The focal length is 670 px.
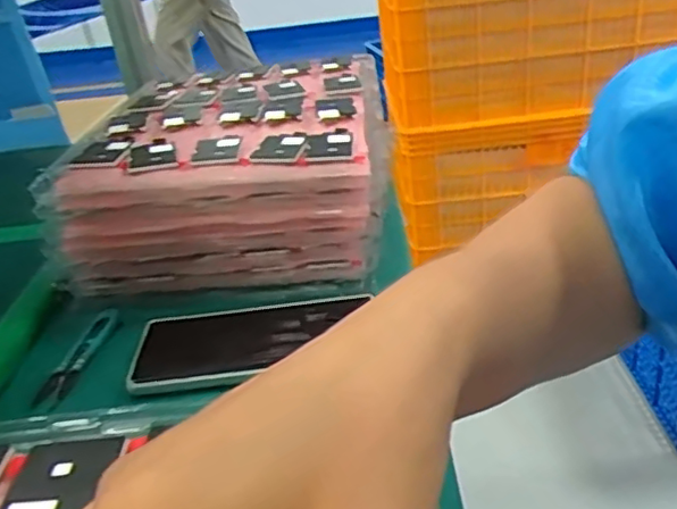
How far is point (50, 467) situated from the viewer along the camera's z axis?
0.803ft

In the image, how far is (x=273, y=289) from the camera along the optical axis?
1.707 feet

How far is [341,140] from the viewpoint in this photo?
0.523 m

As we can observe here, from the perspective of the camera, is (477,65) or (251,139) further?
(477,65)

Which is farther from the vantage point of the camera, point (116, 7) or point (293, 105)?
point (116, 7)

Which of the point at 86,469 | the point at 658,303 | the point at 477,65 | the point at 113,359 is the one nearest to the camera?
the point at 86,469

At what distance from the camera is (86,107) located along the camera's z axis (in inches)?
75.10

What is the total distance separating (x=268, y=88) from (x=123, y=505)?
1.861ft

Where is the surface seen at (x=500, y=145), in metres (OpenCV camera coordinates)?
(0.334, -0.223, 1.383)

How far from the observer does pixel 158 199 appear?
0.498m

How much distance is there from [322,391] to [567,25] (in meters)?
1.310

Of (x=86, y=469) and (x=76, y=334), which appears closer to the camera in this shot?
(x=86, y=469)

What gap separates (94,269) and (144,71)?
942mm

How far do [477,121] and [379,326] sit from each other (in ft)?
4.125

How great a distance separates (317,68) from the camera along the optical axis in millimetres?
728

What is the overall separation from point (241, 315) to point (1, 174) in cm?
60.7

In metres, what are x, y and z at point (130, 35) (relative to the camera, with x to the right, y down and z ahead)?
(-0.364, -0.382, 1.228)

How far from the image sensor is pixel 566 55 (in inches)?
51.79

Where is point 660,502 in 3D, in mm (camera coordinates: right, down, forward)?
(595, 458, 1186)

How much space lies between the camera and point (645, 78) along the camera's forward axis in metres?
0.278

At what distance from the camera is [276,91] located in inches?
25.83

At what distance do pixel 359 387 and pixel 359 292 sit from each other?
1.164 feet

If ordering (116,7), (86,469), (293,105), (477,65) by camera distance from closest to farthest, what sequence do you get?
(86,469), (293,105), (116,7), (477,65)
